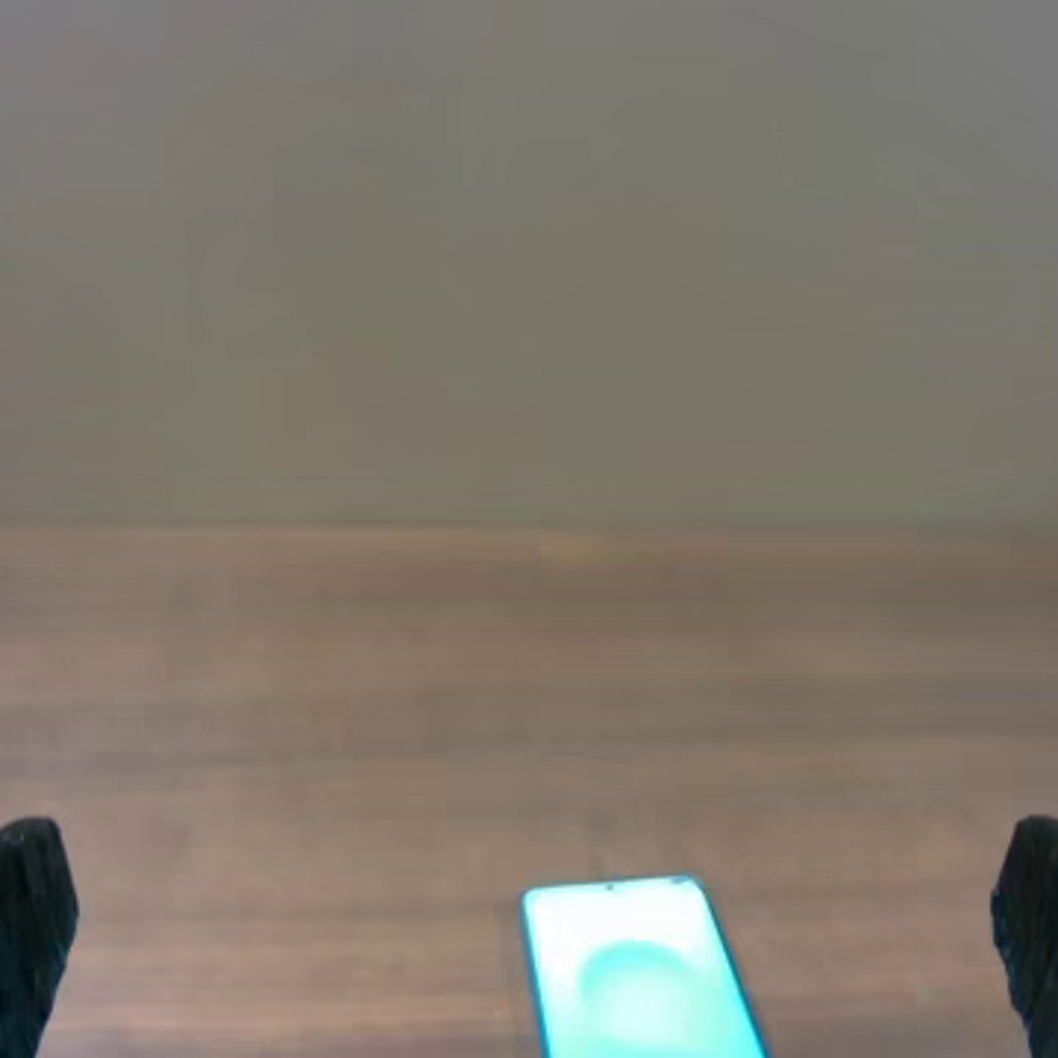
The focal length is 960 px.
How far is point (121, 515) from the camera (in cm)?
63.1
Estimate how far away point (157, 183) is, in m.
0.548
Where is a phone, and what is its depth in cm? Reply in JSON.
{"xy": [642, 997], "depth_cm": 31.3}
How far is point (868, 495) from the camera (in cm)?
68.0
